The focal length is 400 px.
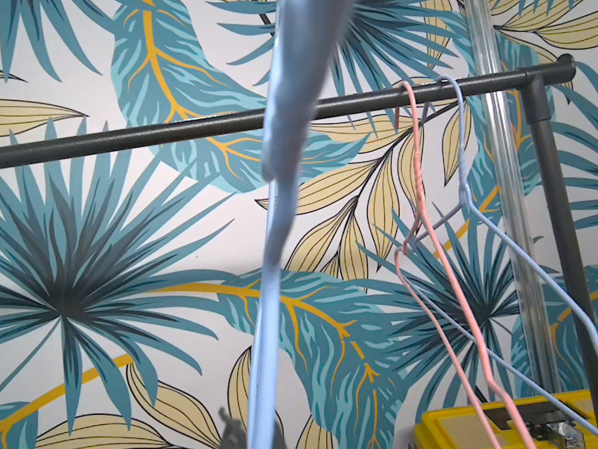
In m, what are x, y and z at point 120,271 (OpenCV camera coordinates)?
(-0.288, 0.070, 0.616)

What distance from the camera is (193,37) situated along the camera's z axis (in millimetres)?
688

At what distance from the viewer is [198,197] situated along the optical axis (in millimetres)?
679

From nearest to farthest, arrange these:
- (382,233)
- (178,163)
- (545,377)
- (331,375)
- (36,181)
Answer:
(36,181) → (178,163) → (331,375) → (382,233) → (545,377)

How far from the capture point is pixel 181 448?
2.102 ft

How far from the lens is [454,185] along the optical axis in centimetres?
90.6

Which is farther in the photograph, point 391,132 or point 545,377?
point 545,377

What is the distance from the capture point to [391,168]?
2.782 feet

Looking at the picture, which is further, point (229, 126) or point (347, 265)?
point (347, 265)

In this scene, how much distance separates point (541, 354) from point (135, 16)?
1027 mm

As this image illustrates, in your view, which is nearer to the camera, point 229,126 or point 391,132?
point 229,126

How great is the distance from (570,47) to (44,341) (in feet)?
3.32

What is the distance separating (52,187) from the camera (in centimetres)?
58.0

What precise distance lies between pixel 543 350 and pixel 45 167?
3.370ft

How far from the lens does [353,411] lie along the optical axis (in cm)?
77.5

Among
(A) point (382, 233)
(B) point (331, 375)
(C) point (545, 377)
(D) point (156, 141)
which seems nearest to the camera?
(D) point (156, 141)

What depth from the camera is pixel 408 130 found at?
87.0cm

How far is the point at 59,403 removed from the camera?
570mm

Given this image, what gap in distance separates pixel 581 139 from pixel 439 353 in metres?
0.46

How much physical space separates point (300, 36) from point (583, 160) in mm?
908

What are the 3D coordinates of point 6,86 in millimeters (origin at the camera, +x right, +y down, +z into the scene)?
(-446, -196, 555)

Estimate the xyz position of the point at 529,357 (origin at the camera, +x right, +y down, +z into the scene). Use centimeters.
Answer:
(48.8, 26.7, 95.3)

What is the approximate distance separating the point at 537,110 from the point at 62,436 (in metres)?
0.71
